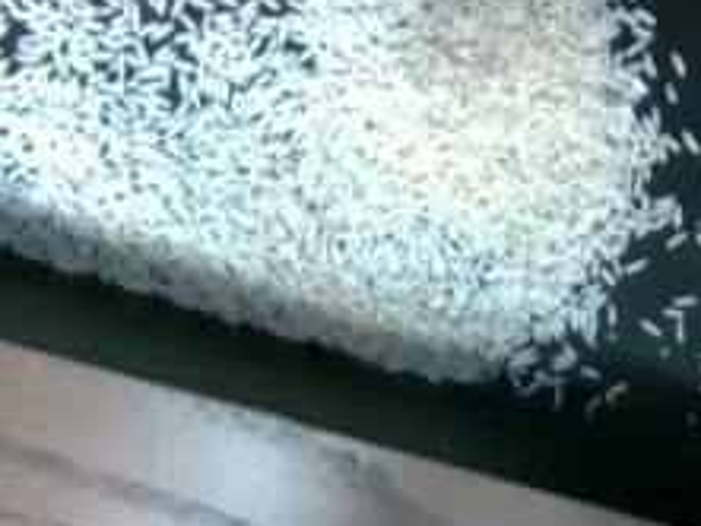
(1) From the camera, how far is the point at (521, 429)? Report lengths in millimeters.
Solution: Approximately 284 millimeters.
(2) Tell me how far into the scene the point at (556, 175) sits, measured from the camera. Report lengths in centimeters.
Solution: Approximately 27.1 centimeters.
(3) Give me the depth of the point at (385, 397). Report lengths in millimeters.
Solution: Approximately 282 millimeters.
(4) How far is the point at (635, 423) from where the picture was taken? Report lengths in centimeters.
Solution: Approximately 28.4 centimeters.
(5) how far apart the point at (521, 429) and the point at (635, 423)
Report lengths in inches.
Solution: Approximately 1.3 inches.
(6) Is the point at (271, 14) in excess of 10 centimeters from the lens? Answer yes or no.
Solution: Yes.
